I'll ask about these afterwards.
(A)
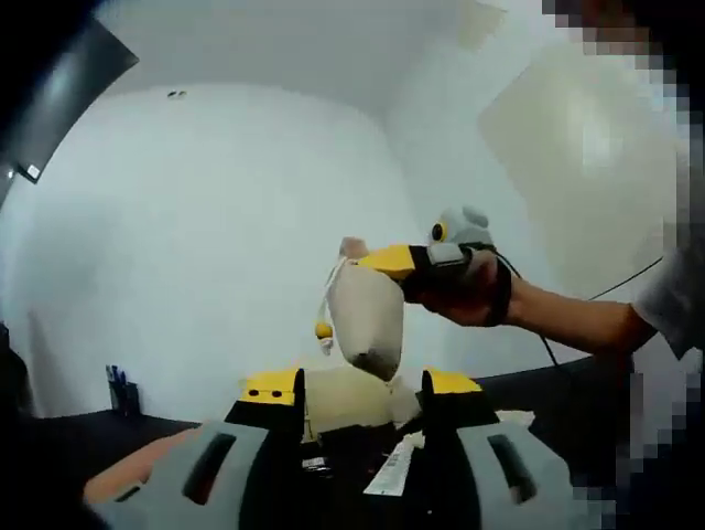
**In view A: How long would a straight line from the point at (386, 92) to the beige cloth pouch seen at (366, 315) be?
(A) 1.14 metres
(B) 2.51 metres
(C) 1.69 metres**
C

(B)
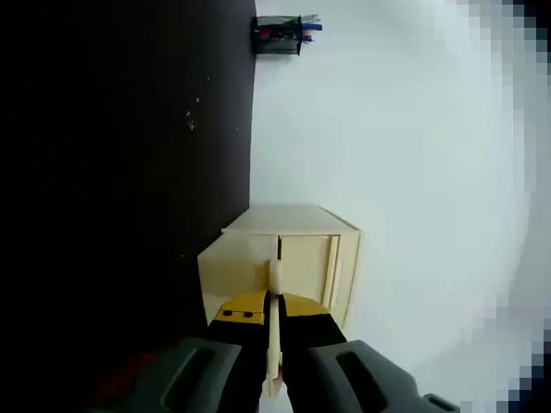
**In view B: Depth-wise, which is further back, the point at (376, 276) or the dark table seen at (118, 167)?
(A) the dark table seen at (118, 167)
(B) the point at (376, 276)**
B

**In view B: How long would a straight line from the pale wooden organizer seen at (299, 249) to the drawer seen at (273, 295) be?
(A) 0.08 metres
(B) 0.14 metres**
A

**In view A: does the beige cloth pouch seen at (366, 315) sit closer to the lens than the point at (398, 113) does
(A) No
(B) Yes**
B

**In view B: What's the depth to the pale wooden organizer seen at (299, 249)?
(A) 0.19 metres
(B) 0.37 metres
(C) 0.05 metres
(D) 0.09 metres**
A

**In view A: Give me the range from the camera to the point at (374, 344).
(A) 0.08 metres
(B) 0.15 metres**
B

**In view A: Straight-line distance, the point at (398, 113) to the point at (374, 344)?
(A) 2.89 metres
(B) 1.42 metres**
B

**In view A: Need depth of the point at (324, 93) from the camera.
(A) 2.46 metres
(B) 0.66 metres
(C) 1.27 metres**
C

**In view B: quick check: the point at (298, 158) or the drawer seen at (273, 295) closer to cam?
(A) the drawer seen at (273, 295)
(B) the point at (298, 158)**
A

